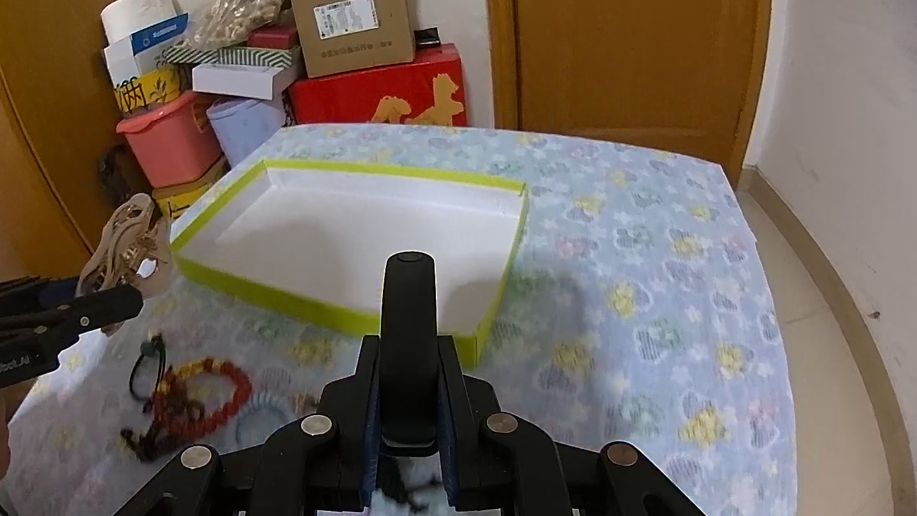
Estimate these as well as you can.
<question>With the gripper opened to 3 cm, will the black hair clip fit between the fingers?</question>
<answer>yes</answer>
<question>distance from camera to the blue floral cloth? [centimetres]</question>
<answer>approx. 20.9 cm</answer>
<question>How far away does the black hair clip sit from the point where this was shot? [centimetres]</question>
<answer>approx. 10.0 cm</answer>
